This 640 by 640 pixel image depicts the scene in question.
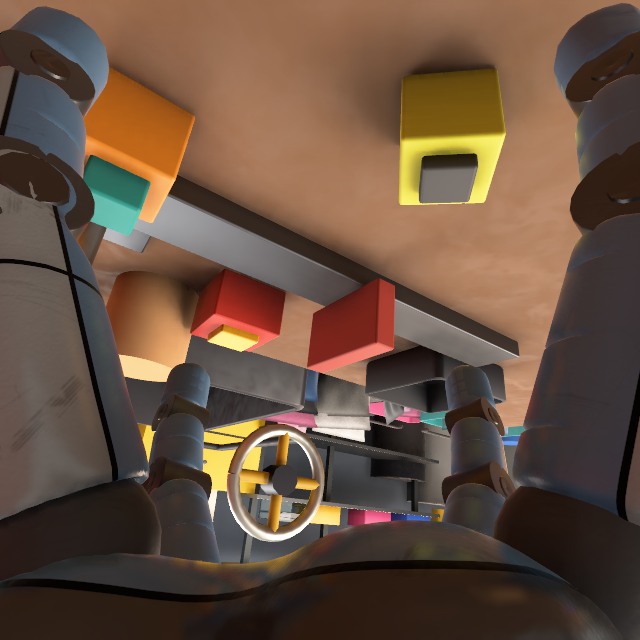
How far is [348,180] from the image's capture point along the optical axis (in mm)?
269

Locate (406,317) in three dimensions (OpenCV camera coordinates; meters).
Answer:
(0.086, -0.002, 0.404)

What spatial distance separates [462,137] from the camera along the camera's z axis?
17.8 cm

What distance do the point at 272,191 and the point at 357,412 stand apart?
1625 millimetres

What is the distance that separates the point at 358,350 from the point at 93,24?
0.847 ft

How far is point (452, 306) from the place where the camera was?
416 mm

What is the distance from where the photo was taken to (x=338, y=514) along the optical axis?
3478mm

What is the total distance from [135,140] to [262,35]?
0.081 metres

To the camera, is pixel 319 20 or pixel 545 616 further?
pixel 319 20

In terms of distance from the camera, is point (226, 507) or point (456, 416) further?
point (226, 507)

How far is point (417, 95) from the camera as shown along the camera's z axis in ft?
0.632

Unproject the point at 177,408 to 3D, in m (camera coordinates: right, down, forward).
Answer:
(-0.054, 0.034, 0.154)

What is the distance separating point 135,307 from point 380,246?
0.797ft

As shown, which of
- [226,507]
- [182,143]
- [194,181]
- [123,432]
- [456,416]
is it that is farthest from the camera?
[226,507]

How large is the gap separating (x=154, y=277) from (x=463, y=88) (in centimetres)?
32.9

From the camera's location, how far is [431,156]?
0.617 feet

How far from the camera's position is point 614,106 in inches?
2.68

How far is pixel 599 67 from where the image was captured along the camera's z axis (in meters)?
0.076

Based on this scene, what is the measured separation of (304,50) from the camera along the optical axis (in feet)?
0.639

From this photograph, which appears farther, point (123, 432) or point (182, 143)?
point (182, 143)

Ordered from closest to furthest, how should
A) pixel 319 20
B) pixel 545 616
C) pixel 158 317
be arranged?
pixel 545 616
pixel 319 20
pixel 158 317

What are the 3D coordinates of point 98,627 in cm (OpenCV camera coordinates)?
(-1.8, 2.5, 3.3)

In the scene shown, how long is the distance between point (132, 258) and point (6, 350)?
37.9 centimetres
